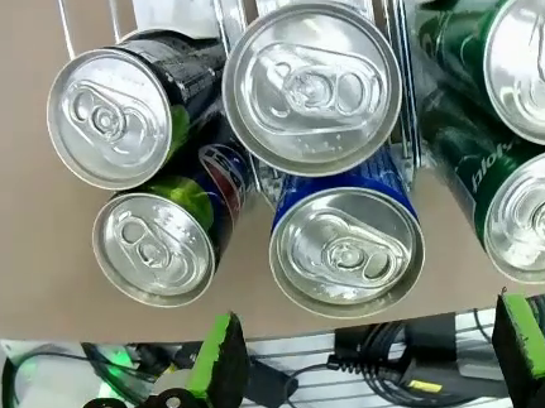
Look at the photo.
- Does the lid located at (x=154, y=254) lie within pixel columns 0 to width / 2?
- Yes.
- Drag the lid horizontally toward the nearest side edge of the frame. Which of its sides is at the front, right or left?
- Left.
